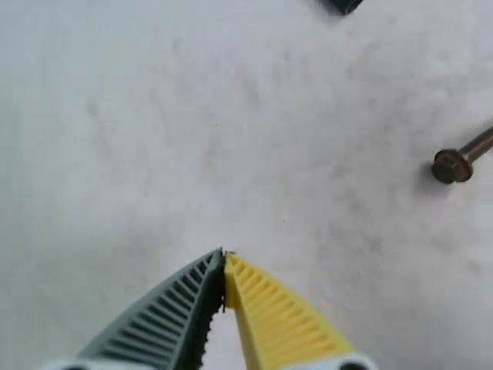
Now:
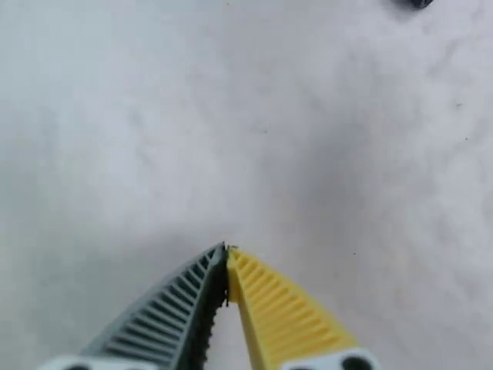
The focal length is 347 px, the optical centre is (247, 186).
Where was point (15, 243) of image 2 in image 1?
out of view
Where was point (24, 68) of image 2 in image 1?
out of view
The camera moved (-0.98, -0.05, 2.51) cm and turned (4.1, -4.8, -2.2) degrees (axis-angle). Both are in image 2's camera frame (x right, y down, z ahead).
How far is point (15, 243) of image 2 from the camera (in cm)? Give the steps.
Same point in image 1: out of view, so can't triangulate
Depth by eye ≈ 15.7 cm
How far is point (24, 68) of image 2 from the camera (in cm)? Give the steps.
Same point in image 1: out of view, so can't triangulate
Depth by eye ≈ 18.2 cm
